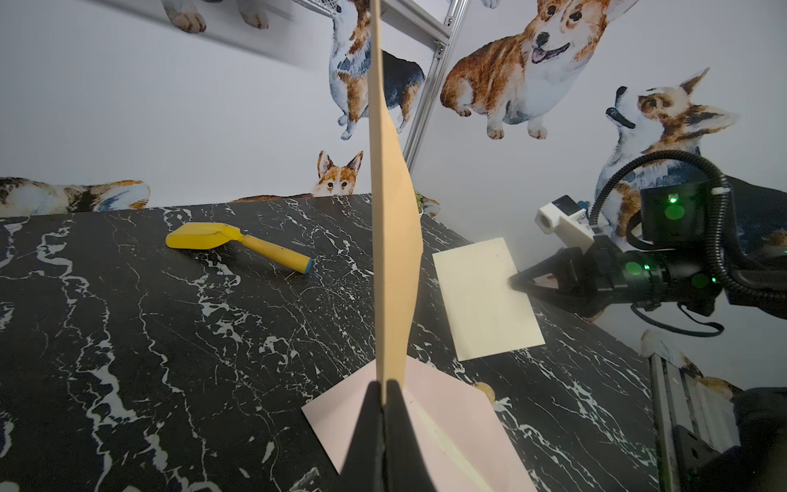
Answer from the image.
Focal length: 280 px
fingertip distance (the cream letter paper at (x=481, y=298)):
11.2 inches
